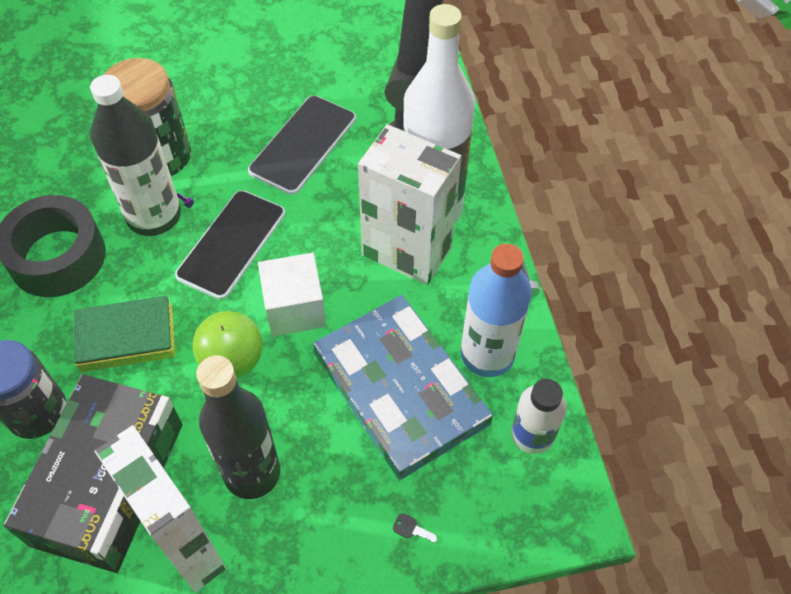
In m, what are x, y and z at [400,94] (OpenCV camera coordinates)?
(0.006, -0.234, 1.029)

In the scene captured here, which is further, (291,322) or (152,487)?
(291,322)

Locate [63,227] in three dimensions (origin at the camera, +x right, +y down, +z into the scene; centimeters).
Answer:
(-40.3, -8.4, 108.0)

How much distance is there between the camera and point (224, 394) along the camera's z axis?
739mm

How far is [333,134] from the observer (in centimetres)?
116.0

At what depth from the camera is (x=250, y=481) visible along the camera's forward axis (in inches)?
34.31

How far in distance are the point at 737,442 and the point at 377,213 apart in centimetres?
125.4

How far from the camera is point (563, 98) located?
2.417 metres

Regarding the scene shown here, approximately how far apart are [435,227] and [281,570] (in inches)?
15.24

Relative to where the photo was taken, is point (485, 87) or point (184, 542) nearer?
point (184, 542)

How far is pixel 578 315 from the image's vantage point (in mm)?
2063

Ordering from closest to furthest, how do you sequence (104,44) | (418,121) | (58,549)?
(58,549), (418,121), (104,44)

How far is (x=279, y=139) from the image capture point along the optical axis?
1155 millimetres

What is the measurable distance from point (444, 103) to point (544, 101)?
5.154 feet

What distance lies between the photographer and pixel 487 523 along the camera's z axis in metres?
0.903

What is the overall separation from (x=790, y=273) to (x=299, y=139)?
4.762ft

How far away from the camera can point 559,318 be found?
6.757ft

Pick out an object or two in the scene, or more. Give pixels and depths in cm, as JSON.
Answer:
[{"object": "box", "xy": [161, 507], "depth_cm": 71.4}]
